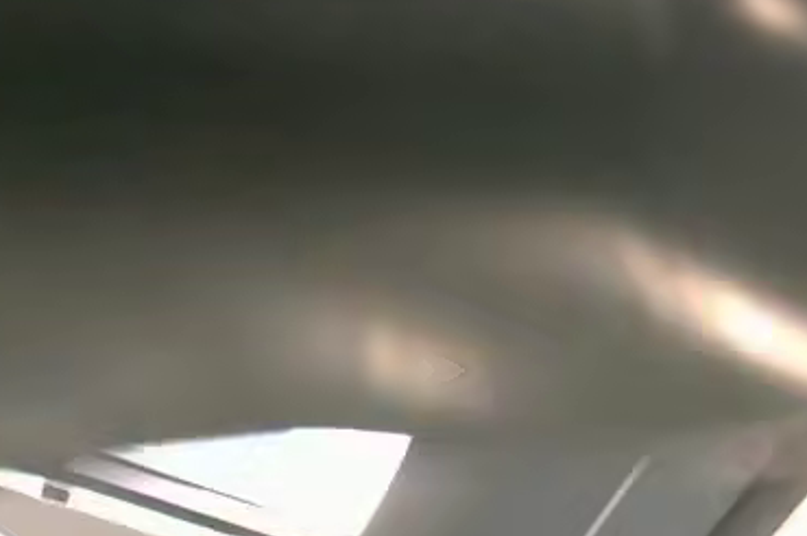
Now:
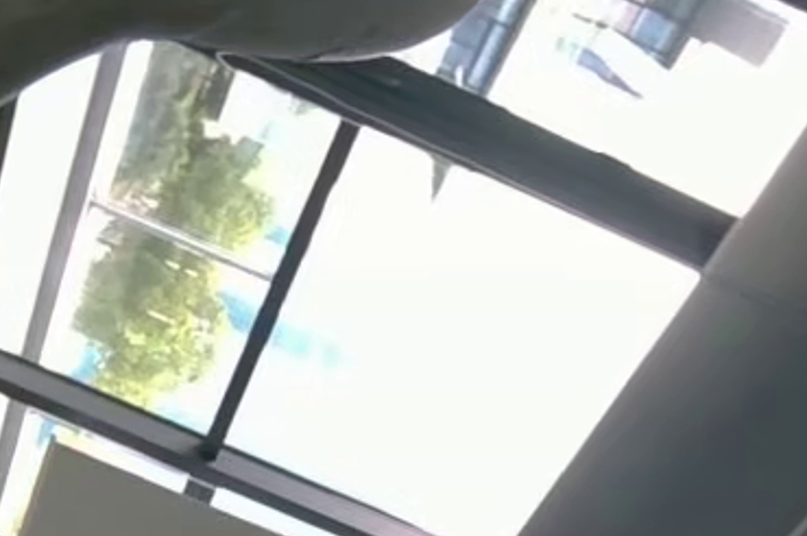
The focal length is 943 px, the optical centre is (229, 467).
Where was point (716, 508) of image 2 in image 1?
[551, 470]
